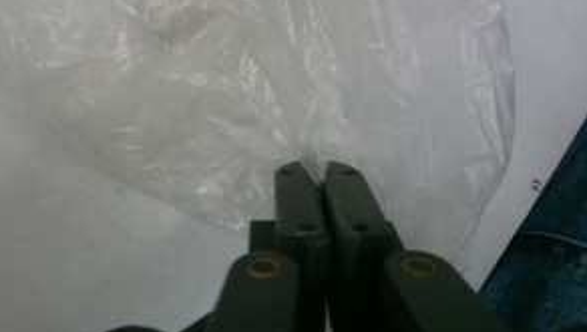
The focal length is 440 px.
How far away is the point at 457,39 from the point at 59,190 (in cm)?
10.7

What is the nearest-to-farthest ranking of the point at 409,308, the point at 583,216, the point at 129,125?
1. the point at 409,308
2. the point at 129,125
3. the point at 583,216

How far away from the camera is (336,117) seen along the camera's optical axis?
0.099m

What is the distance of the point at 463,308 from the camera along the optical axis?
61 millimetres

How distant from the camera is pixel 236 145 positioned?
0.320 feet

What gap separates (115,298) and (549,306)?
0.143 m

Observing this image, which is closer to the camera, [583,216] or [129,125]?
[129,125]

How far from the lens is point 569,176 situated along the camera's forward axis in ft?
0.568

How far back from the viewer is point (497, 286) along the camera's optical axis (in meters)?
0.166

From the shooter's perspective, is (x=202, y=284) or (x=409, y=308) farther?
(x=202, y=284)

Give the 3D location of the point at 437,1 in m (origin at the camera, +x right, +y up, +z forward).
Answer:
(0.034, 0.039, 0.105)

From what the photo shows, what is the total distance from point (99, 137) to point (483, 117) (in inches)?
3.82

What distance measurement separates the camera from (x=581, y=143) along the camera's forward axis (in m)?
0.177

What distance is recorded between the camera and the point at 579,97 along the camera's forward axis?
12.1 centimetres

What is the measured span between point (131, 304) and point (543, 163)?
114 mm

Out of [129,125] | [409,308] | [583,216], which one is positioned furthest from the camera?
[583,216]

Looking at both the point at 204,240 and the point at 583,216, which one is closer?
the point at 204,240

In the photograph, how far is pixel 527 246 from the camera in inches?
6.60

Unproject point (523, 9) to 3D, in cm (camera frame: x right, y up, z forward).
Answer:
(6.5, 4.4, 12.5)

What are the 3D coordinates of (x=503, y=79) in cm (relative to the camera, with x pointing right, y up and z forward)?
(5.2, 2.2, 11.0)

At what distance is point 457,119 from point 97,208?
0.302 feet

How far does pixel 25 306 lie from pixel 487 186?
0.121 meters

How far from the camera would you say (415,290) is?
0.214 ft
